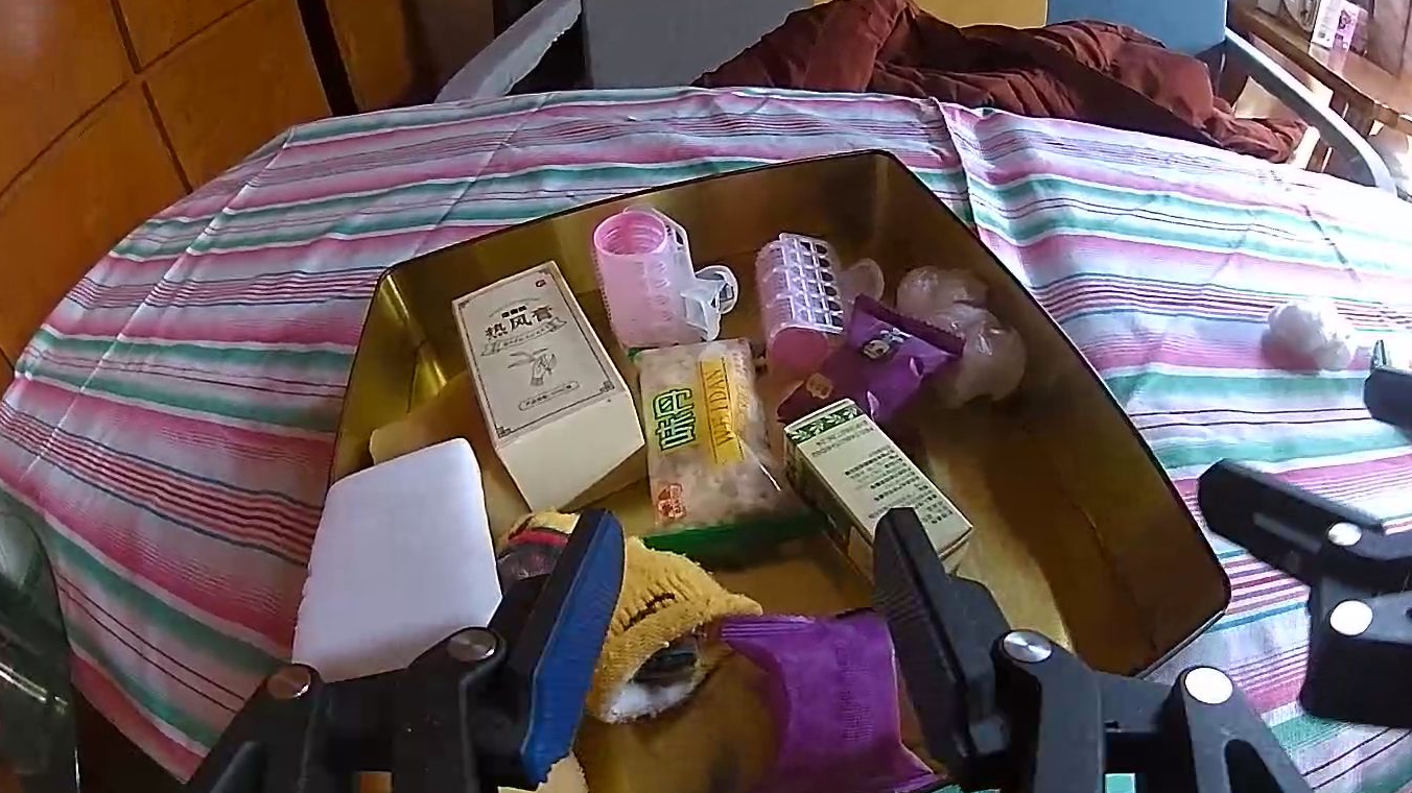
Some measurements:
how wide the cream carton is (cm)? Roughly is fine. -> 5 centimetres
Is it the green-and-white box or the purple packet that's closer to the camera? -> The purple packet
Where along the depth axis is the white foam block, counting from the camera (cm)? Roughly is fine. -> 14 centimetres
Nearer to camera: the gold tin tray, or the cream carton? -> The gold tin tray
